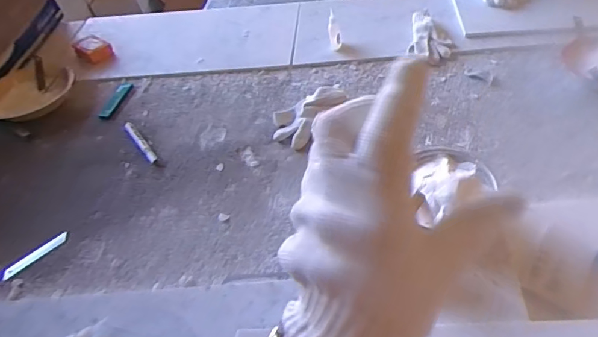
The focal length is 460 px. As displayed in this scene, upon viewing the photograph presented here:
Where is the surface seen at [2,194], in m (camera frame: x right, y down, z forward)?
(-0.548, 0.045, 0.971)

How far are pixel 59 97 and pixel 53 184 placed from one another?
0.797ft

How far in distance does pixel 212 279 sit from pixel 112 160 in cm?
40.0

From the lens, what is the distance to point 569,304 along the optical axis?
0.59 m

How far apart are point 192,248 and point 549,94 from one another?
72.9 cm

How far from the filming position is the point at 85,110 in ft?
3.76

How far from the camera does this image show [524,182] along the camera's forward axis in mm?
754

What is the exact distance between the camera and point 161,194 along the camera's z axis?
0.91 meters

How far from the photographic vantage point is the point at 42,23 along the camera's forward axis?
4.175 ft

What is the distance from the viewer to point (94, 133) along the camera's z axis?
1.06 m

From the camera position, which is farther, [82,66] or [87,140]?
[82,66]

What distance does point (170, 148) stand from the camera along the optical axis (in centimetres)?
98.2

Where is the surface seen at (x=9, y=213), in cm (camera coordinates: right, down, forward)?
(-52.7, 7.9, 95.5)

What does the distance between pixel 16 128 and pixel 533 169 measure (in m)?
1.08

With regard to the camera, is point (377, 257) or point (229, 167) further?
point (229, 167)

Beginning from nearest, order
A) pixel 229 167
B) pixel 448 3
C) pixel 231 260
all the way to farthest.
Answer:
1. pixel 231 260
2. pixel 229 167
3. pixel 448 3

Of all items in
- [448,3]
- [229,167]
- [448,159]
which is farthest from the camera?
[448,3]

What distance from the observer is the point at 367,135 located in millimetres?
226

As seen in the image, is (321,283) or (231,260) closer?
(321,283)

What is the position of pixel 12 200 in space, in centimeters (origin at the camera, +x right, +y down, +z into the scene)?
(-52.9, 5.6, 96.8)

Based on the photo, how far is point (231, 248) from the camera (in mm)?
774

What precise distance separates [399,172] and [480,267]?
42.0cm

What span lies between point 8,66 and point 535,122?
122.5 centimetres
